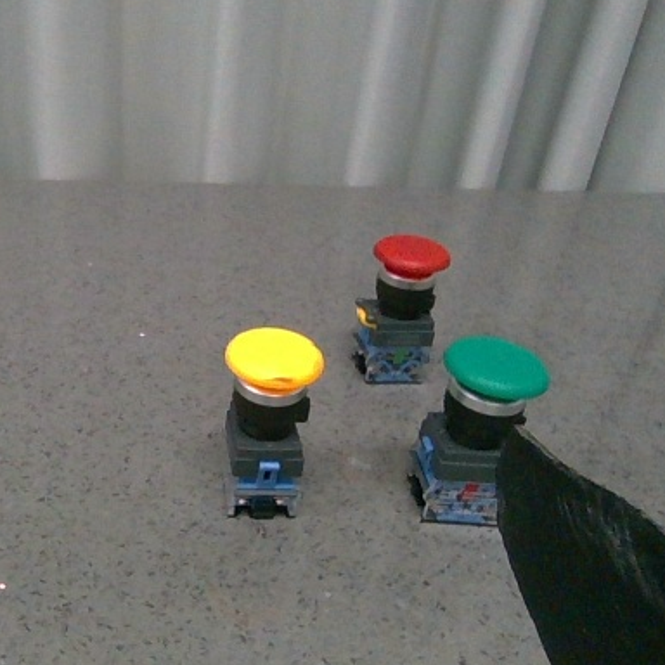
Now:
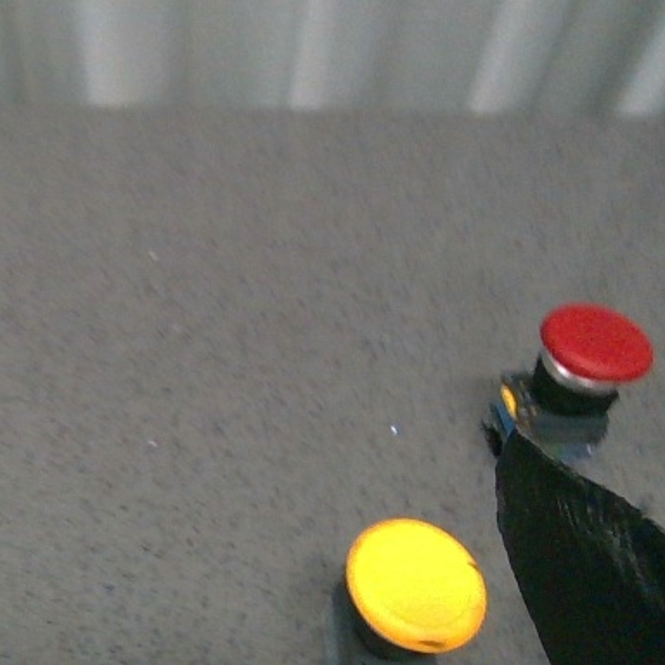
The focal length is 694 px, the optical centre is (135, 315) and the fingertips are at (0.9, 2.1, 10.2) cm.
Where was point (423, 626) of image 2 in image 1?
[278, 371]
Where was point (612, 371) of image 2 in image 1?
[425, 266]
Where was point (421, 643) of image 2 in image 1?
[276, 379]
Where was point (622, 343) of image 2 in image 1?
[430, 252]
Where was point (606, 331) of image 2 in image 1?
[420, 246]
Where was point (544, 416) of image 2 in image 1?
[387, 321]
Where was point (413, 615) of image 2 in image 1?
[271, 367]
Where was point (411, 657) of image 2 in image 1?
[279, 425]
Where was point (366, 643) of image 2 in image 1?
[245, 425]
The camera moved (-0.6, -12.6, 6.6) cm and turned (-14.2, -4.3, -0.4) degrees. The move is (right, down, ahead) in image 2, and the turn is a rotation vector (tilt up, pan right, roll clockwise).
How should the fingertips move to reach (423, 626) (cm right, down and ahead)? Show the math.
Same point in image 1: (278, 371)
Lens distortion: small
With the camera's turn undone = (278, 371) rotated by (14.2, 4.3, 0.4) degrees = (336, 198)
Disparity in y = 198 - 626 = -428 px
Pixels from centre = 198 - 315 = -117 px
Depth = (focal length * move down - pixels from centre * move ahead) / disparity = (694 * (-12.6) - (-117) * 6.6) / (-428) = (-8744.4 - (-772.2)) / (-428) = -7972.2 / (-428) = 18.6 cm
Right of the camera = (x - centre x) * depth / focal length = (423 - 135) * 18.6 / 694 = 7.7 cm
Down from the camera = (y - centre y) * depth / focal length = (626 - 315) * 18.6 / 694 = 8.3 cm
From the fingertips = (right, down, depth) - fingertips = (7.7, 8.3, 18.6) - (0.9, 2.1, 10.2) = (6.8, 6.2, 8.4) cm
Between the fingers? no
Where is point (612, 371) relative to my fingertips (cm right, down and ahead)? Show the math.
Same point in image 1: (425, 266)
Lens distortion: small
With the camera's turn undone = (425, 266) rotated by (14.2, 4.3, 0.4) degrees = (506, 83)
Disparity in y = 83 - 371 = -288 px
Pixels from centre = 83 - 315 = -232 px
Depth = (focal length * move down - pixels from centre * move ahead) / disparity = (694 * (-12.6) - (-232) * 6.6) / (-288) = (-8744.4 - (-1531.2)) / (-288) = -7213.2 / (-288) = 25.0 cm
Right of the camera: about 17.4 cm
Down from the camera: about 2.1 cm
From the fingertips = (right, down, depth) - fingertips = (17.4, 2.1, 25.0) - (0.9, 2.1, 10.2) = (16.5, 0.0, 14.8) cm
Between the fingers? no
